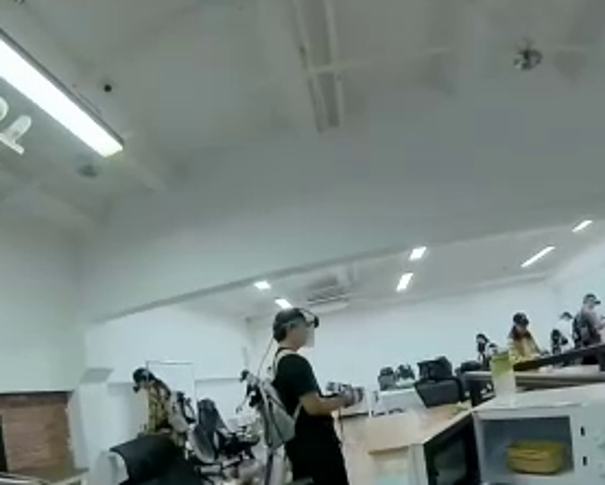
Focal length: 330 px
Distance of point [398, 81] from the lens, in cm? About 310 centimeters
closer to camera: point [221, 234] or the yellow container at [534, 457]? The yellow container at [534, 457]
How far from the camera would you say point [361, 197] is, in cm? About 296 centimeters
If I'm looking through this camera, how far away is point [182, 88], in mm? About 2561 millimeters
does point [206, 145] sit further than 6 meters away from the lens No
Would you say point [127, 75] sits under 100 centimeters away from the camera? No
